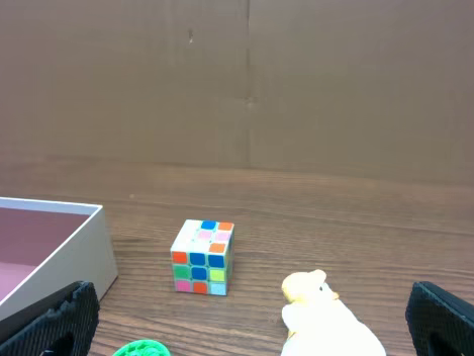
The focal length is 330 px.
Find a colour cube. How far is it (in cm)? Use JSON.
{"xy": [202, 247], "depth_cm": 33.8}
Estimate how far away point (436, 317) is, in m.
0.08
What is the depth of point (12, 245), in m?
0.38
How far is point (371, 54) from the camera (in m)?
0.53
